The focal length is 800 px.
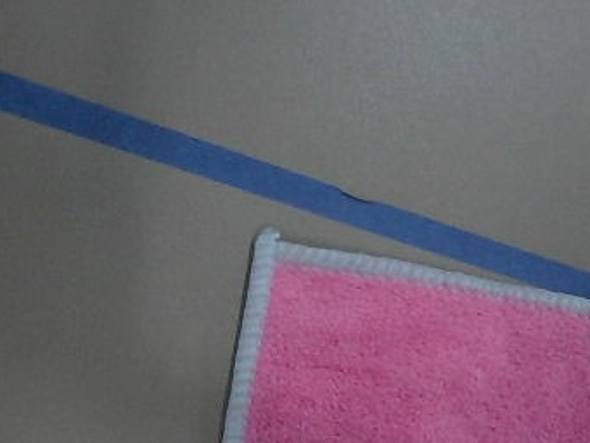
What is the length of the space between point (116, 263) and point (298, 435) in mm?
73

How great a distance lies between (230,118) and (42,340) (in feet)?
0.269

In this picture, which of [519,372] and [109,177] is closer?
[109,177]

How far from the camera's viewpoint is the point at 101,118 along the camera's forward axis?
8.87 inches

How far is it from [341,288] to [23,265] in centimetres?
9.1

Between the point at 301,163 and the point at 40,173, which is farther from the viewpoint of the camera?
the point at 301,163

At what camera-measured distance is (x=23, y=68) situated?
22.0 centimetres

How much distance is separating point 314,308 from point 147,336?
0.163 ft

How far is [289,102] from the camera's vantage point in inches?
9.59

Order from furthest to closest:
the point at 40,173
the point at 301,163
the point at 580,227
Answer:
1. the point at 580,227
2. the point at 301,163
3. the point at 40,173

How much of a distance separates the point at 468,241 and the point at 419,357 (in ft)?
0.135

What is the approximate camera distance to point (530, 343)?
0.260 meters

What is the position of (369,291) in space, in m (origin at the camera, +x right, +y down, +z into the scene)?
(0.023, 0.022, 0.245)

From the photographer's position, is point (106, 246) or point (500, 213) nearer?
point (106, 246)

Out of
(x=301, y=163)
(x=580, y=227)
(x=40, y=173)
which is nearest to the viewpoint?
(x=40, y=173)

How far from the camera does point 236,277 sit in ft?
0.769

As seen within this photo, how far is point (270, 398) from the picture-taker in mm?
232

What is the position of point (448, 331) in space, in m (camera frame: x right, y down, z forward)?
(0.049, 0.035, 0.251)

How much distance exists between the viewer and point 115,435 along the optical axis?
22.0 cm

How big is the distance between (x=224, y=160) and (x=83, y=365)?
0.070 metres

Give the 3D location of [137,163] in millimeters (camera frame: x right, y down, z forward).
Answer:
(-44, -16, 228)

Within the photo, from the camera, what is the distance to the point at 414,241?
25.3 centimetres

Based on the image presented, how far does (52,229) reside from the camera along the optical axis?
21.9cm
